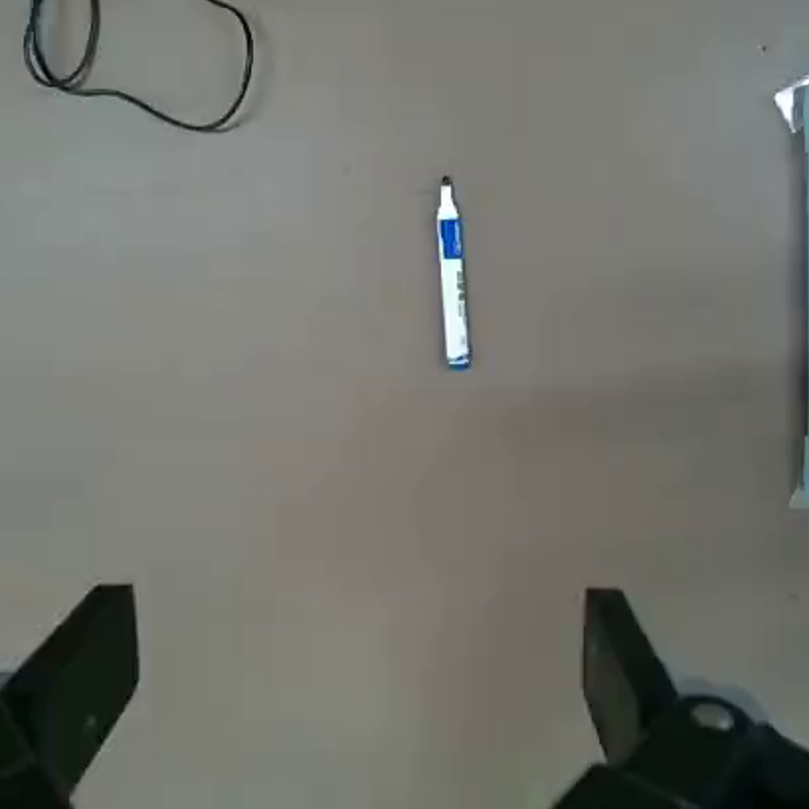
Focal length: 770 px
The gripper needs to line up with the marker; what side-to-side move does that take? In m, please. Just the number. Positive means right. 0.032
what's the forward distance to the marker from the fingertips along the approach axis
In m, please. Just the number. 0.398
